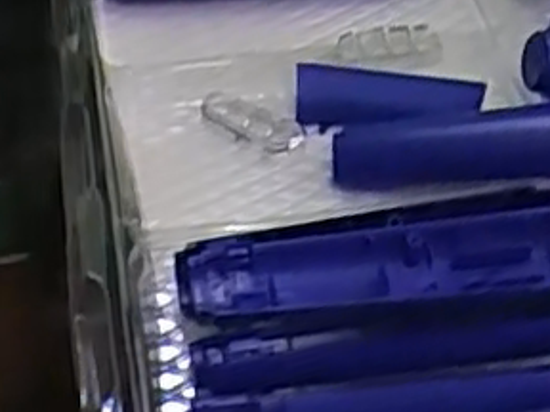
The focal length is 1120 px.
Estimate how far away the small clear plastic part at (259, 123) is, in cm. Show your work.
Opposite edges: (208, 94), (297, 147)
Real size ≈ 4.6 cm
Size in pixels = √((297 − 208)² + (147 − 94)²) = 104 px
Distance = focal length × real size ÷ size in pixels = 1120 × 4.6 ÷ 104 = 49.5 cm
